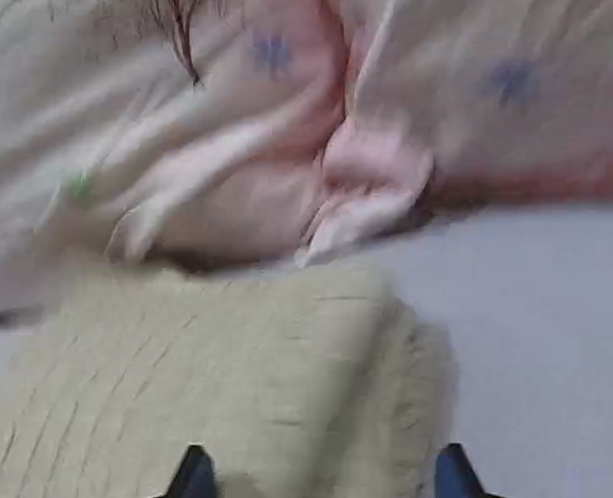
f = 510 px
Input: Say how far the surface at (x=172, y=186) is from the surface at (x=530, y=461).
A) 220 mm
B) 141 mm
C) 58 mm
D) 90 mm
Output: A
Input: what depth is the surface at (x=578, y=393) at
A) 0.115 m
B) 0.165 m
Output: B
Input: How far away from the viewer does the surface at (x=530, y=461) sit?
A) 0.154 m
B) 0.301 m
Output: A
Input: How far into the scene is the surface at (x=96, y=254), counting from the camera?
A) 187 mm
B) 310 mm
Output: B
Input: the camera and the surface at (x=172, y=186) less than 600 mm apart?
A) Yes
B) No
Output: A
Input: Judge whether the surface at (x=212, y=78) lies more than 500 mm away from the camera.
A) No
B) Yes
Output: A
